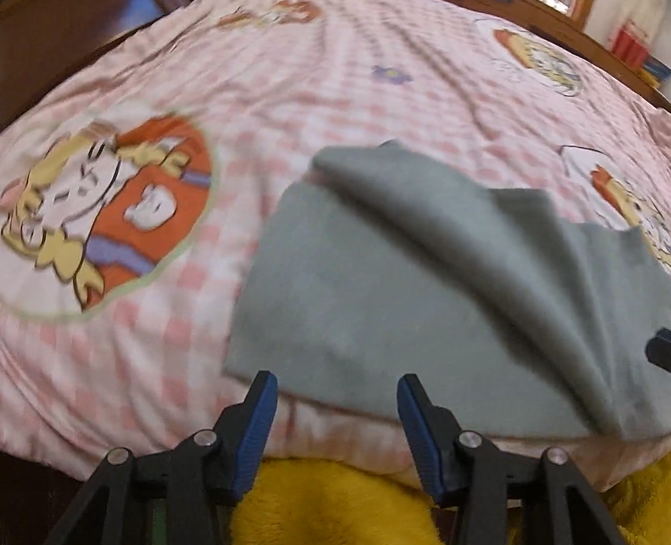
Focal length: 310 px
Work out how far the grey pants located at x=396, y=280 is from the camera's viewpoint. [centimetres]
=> 17.6 cm
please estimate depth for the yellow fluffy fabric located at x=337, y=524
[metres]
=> 0.128 m
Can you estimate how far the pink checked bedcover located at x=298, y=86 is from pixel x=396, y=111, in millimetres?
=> 113 mm
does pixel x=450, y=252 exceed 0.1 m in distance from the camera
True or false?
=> true
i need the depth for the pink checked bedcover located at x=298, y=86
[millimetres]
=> 301 mm
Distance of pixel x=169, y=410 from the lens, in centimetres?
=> 14.3 cm
